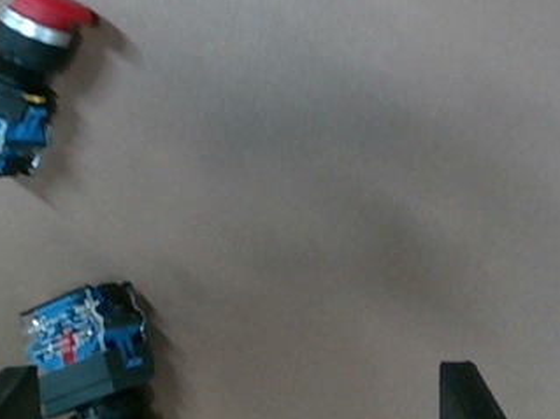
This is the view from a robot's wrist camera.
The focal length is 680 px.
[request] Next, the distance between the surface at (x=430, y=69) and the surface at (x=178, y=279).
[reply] Approximately 4.9 in.
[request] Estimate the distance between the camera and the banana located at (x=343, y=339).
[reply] The camera can't see the banana from here.
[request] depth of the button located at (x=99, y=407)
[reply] 10.0 in from the camera.
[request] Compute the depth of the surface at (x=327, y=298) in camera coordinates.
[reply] Looks like 9.8 in.
